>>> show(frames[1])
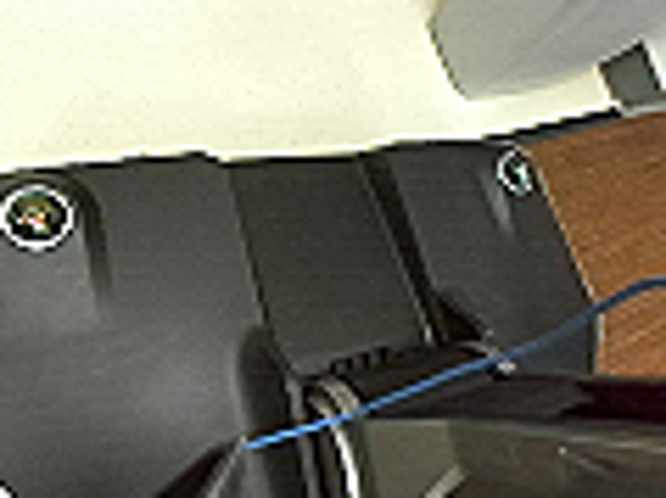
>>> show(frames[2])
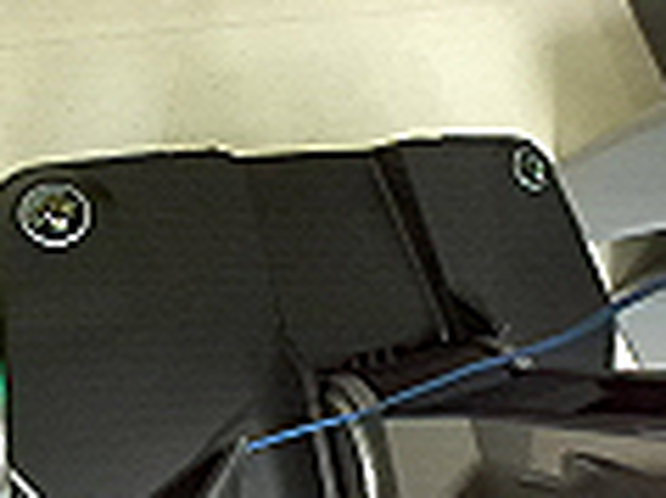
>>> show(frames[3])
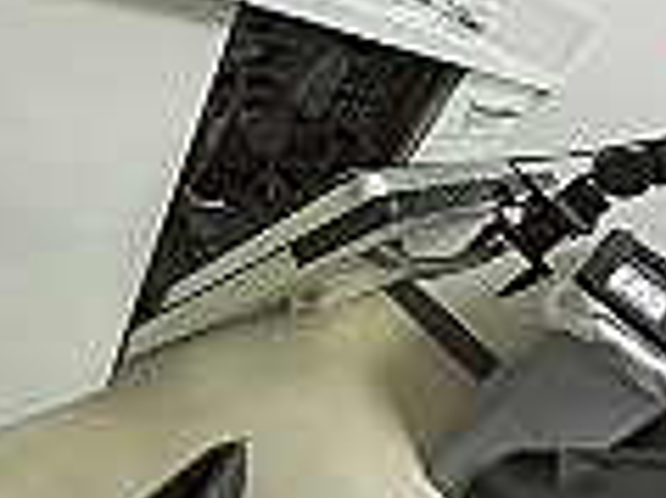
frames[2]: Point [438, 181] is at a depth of fifty-eight centimetres.
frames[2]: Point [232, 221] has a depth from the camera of forty-seven centimetres.
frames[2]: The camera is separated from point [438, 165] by fifty-nine centimetres.
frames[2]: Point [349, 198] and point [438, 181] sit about ten centimetres from each other.
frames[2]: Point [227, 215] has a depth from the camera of forty-seven centimetres.
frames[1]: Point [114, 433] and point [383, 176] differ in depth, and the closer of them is point [114, 433].
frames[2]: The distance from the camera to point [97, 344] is forty-one centimetres.
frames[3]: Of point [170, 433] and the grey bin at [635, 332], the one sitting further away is point [170, 433].
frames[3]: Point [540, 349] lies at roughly one hundred one centimetres from the camera.
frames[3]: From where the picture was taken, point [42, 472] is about eighty-nine centimetres away.
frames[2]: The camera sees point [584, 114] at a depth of one hundred sixteen centimetres.
